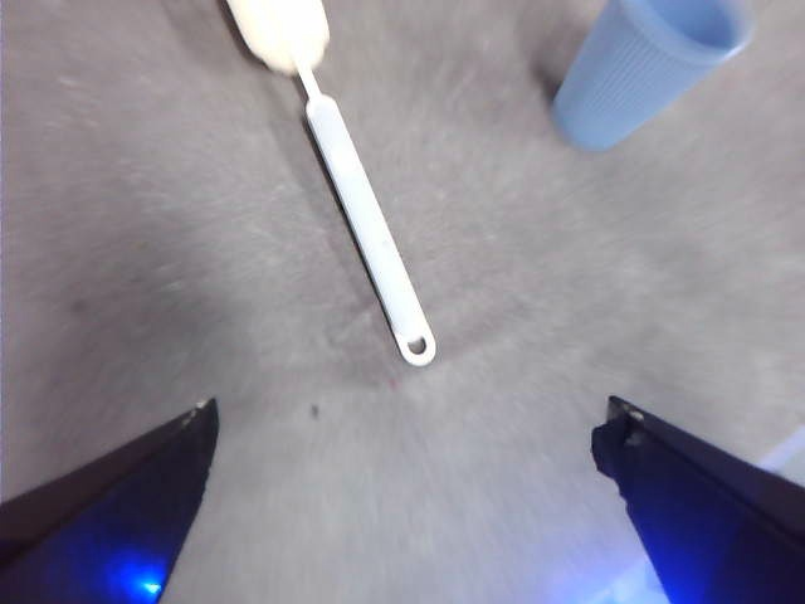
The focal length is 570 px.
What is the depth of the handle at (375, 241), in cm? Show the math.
True size ≈ 16.9 cm
Endpoints: (317, 94), (425, 364)
Size in the image = √((425 - 317)² + (364 - 94)²) = 291 px
Distance from the camera = focal length · true size / size in the image = 570 · 16.9 / 291 = 33.1 cm
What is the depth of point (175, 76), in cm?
33.8
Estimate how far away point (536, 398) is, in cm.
32.3
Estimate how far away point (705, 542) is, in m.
0.093
